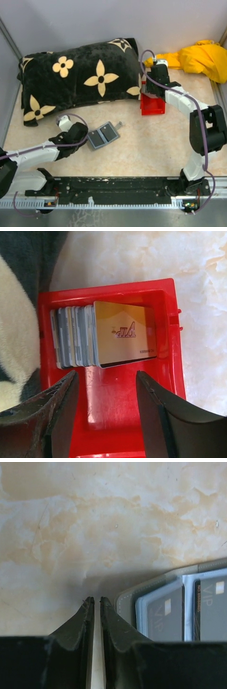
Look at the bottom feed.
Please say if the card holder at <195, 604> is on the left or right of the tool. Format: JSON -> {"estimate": "right"}
